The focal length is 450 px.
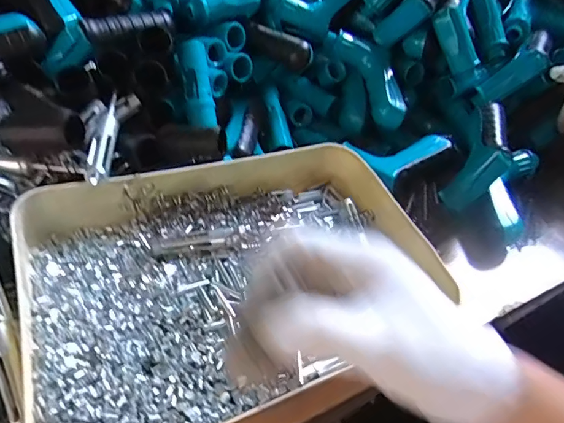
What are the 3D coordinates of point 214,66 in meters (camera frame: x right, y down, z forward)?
(-0.074, -0.158, 0.487)

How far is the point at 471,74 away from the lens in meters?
0.54

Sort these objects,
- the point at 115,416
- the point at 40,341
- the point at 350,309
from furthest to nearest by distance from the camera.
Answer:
1. the point at 40,341
2. the point at 115,416
3. the point at 350,309

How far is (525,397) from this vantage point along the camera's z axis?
0.700ft

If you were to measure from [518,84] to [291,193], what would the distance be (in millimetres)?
307

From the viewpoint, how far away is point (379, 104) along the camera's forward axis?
529mm

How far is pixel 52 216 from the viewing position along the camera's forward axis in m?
0.38

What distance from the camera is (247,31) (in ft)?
1.78

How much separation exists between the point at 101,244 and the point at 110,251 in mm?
13

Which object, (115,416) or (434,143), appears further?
(434,143)

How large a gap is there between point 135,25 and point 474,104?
409mm

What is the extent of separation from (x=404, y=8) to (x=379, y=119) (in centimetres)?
12.9

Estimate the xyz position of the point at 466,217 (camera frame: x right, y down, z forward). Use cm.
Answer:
(19.0, 0.6, 46.6)

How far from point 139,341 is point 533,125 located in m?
0.50

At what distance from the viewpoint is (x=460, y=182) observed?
470mm

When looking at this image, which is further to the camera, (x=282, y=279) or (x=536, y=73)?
(x=536, y=73)

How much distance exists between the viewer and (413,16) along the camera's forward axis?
518 millimetres

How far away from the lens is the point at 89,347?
309 mm

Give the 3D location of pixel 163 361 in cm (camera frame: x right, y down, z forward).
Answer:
(-8.3, 10.5, 31.0)

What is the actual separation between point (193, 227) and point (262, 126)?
0.18 m

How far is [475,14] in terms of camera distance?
1.872 ft

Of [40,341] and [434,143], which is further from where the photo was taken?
[434,143]

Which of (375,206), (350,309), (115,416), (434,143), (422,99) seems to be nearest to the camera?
(350,309)
